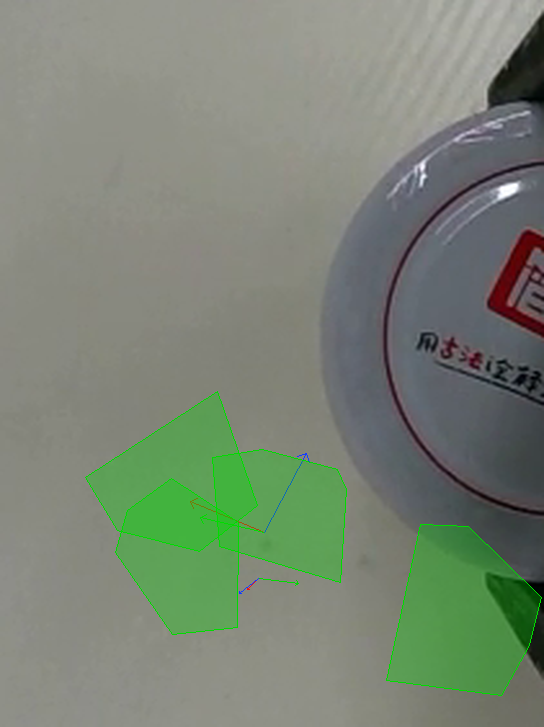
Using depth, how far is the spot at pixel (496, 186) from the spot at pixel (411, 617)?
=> 140 mm
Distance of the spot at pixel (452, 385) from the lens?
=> 120 mm
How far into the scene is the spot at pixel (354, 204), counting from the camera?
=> 236 mm
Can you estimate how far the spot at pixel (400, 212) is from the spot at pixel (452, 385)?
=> 22 mm
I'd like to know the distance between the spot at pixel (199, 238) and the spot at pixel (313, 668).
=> 105 mm
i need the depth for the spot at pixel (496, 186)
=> 119 mm
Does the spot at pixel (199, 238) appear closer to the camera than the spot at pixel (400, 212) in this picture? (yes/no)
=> no
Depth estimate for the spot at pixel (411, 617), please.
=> 234 mm
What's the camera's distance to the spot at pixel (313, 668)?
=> 240 mm
